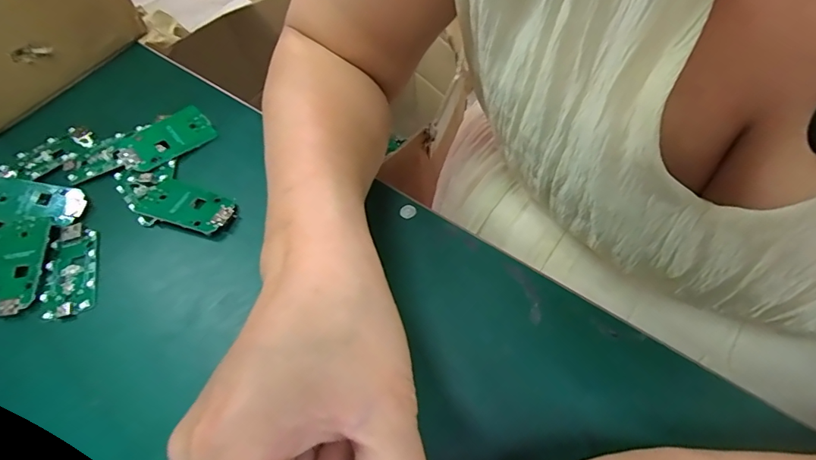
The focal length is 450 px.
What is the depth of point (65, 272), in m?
0.27
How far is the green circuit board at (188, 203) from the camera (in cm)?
29.4
